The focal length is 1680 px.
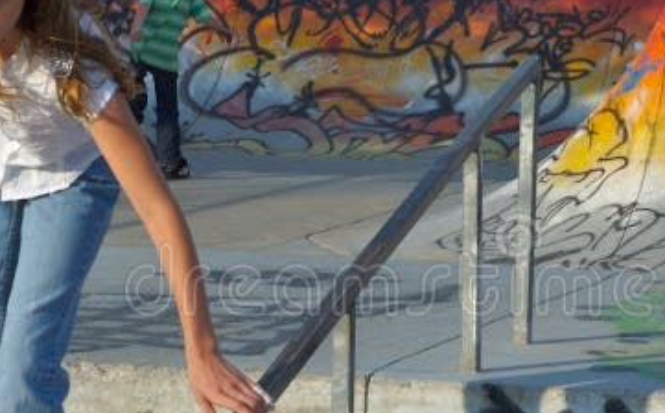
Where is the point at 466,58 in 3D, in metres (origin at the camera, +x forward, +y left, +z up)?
(13.22, -1.06, 1.16)

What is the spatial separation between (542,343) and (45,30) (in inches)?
77.3

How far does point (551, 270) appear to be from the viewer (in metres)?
6.33

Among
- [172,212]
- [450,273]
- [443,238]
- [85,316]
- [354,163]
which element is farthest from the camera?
[354,163]

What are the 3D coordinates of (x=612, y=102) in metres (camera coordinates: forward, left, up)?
(8.53, -1.42, 0.53)

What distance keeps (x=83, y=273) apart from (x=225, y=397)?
0.53m

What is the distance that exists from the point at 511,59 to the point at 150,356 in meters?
9.27

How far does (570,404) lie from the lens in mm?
3784

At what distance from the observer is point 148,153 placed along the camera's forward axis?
2.94 metres

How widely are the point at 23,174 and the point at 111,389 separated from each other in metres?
1.04

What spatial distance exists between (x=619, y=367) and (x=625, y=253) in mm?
3573

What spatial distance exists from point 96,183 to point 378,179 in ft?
27.2

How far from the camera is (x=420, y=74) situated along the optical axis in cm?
1324

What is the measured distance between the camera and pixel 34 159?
10.3ft

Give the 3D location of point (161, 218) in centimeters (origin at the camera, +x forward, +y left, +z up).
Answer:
(288, 29, -2)

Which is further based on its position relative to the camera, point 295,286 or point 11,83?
point 295,286

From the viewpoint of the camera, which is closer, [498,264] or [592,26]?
[498,264]

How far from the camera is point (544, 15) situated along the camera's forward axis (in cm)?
1331

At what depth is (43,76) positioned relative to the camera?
9.86ft

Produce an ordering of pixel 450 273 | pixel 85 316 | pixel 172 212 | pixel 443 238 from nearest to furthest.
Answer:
pixel 172 212 < pixel 85 316 < pixel 450 273 < pixel 443 238

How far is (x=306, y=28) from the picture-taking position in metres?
13.8

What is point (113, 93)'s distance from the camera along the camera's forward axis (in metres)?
2.98

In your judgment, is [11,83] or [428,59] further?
[428,59]
